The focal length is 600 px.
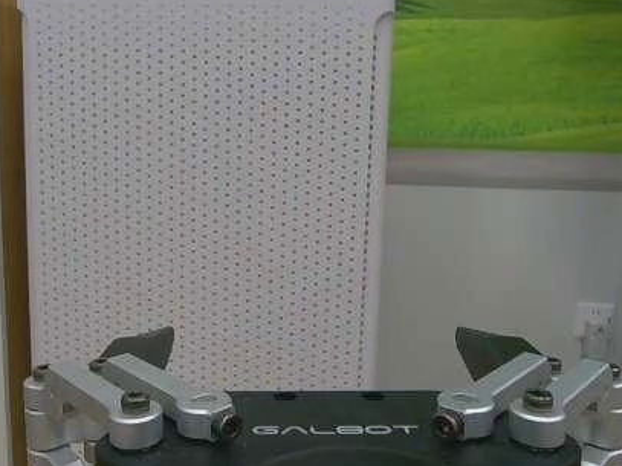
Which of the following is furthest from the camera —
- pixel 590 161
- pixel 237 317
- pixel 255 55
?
pixel 590 161

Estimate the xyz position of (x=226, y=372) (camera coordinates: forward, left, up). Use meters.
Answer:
(0.930, 0.130, -0.213)

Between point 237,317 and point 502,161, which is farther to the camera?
point 502,161

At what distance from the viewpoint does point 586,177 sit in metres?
1.340

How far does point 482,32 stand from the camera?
4.246 ft

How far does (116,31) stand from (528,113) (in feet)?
2.933

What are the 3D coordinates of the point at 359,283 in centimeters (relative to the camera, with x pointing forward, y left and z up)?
(89.0, -7.0, -7.3)

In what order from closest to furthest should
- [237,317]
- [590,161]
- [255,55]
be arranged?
[255,55] < [237,317] < [590,161]

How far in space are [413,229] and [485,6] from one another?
0.512 m

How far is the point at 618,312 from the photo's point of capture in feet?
4.571

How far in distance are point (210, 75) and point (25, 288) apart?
1.622ft

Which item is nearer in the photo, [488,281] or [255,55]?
[255,55]

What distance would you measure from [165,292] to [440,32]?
826mm

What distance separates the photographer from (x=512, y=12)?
1282 mm

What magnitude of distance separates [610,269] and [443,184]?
418 millimetres

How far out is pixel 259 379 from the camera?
0.926 m

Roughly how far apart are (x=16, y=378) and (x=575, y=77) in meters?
1.250

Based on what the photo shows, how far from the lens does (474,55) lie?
4.280ft

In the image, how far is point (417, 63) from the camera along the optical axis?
4.318ft

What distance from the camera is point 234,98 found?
852 millimetres

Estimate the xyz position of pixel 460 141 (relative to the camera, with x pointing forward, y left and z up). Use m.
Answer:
(1.343, -0.331, 0.205)

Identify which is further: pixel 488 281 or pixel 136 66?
pixel 488 281

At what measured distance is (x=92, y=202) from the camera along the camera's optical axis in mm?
897
